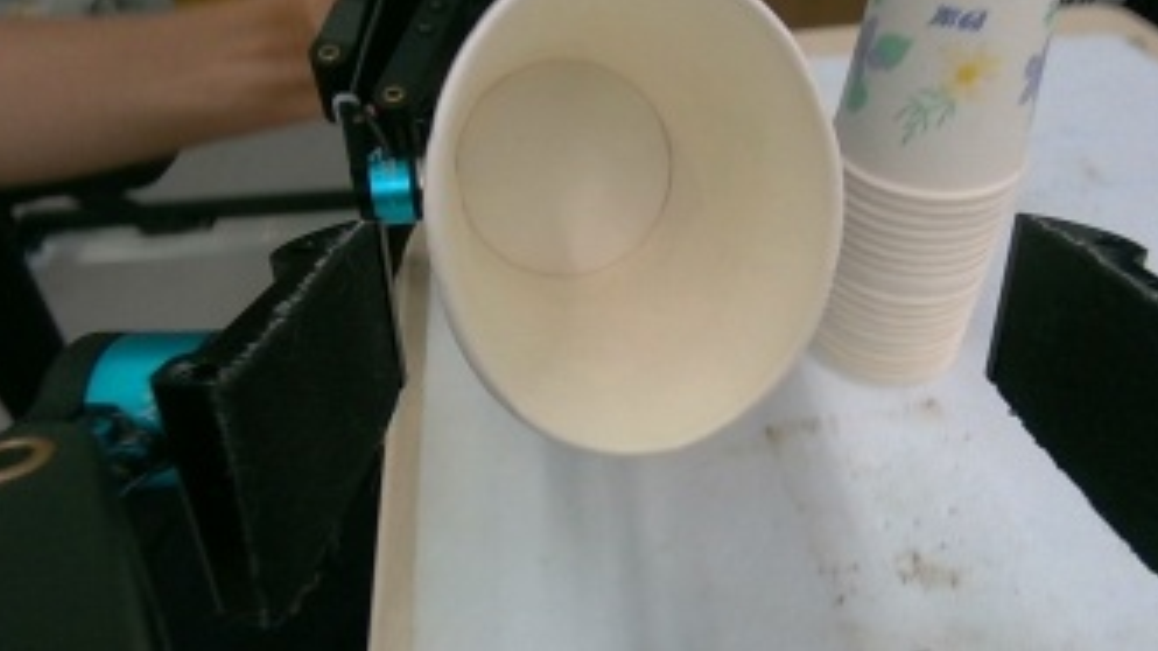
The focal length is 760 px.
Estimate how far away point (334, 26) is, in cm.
20.0
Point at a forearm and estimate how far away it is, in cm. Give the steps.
Position in the image: (36, 99)
Edges: (106, 17), (120, 167)
Span in pixels = sqrt((120 - 106)**2 + (167 - 17)**2) = 151 px
Physical span ~ 6.8 cm
Depth = focal length * physical span / span in pixels = 760 * 6.8 / 151 = 34.2 cm
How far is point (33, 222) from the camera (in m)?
1.37
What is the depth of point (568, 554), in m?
0.27
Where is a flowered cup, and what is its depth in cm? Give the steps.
Position in the image: (932, 120)
Edges: (865, 18), (1042, 57)
Span in pixels = sqrt((1042 - 865)**2 + (57 - 18)**2) = 181 px
Physical span ~ 5.6 cm
Depth = focal length * physical span / span in pixels = 760 * 5.6 / 181 = 23.5 cm
